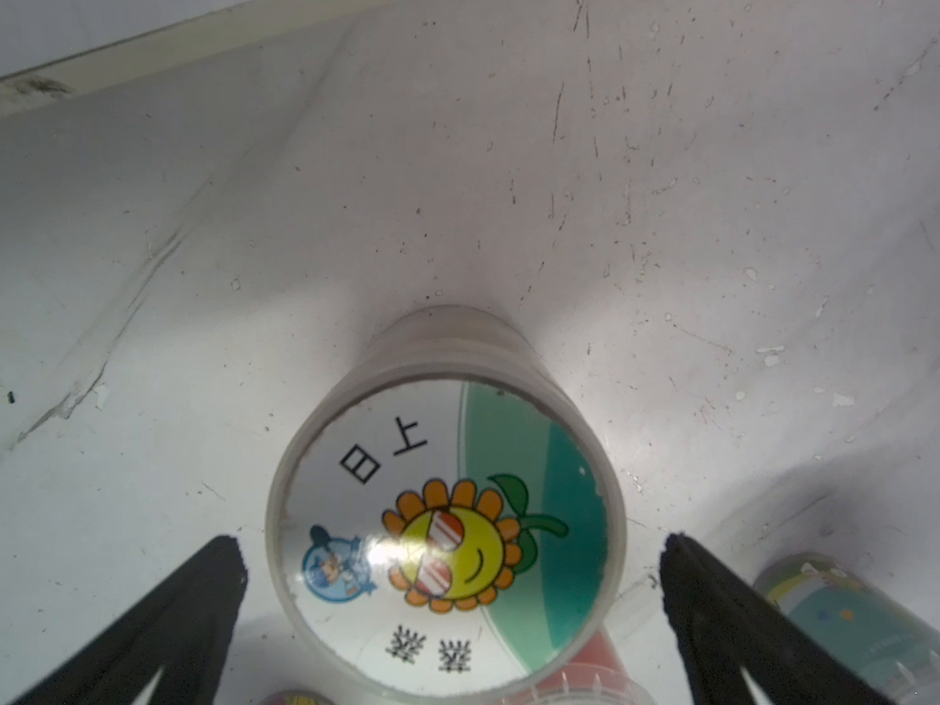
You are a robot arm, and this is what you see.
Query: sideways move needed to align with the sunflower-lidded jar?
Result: Taken left-right from the claw, the sunflower-lidded jar is located 0.002 metres left.
